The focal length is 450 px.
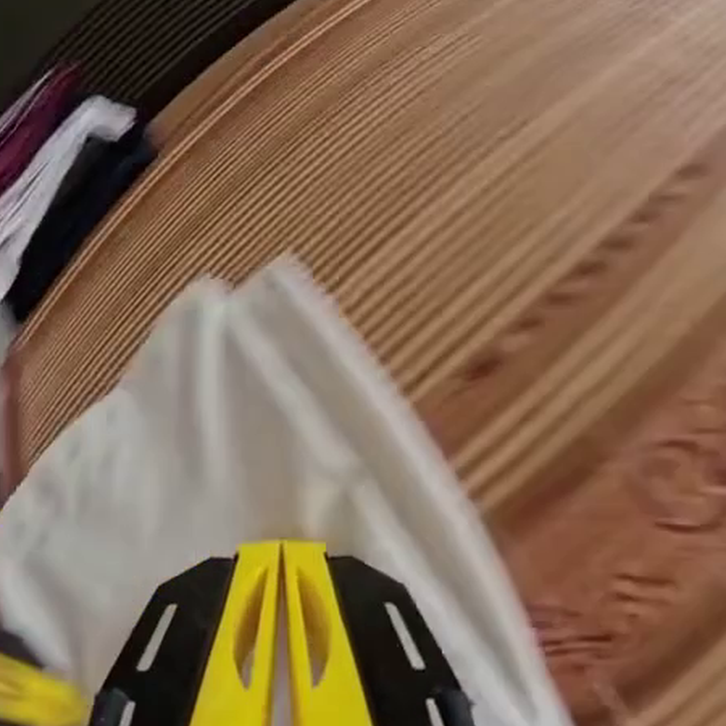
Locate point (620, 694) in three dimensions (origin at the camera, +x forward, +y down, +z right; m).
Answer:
(0.130, 0.115, 0.107)

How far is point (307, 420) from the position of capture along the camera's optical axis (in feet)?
0.761

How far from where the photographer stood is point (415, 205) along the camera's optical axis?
327mm

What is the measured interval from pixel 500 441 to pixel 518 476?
0.064ft

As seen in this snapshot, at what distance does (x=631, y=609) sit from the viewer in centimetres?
14.8

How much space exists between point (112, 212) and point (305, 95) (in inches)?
14.36

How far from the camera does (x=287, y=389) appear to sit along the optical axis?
0.820ft

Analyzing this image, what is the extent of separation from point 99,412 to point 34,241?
1.617 ft

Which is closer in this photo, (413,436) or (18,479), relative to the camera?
(413,436)

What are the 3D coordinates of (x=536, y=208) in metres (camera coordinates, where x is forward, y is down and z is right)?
(0.278, -0.099, 0.108)

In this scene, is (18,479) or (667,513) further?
(18,479)

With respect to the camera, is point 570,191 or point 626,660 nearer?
point 626,660

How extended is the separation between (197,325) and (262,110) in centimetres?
39.9

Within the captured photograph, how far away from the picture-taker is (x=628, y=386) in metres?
0.198

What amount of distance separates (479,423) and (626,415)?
0.069m

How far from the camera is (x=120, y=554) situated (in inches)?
9.43

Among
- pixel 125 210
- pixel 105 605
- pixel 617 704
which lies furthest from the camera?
pixel 125 210

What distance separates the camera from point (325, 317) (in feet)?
0.924

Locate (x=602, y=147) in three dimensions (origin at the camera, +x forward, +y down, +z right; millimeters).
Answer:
(283, -152, 163)

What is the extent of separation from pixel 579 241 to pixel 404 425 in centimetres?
14.9

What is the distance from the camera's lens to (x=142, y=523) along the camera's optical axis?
0.245m

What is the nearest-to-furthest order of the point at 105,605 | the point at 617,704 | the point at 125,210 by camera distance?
the point at 617,704 → the point at 105,605 → the point at 125,210

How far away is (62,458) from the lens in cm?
33.4
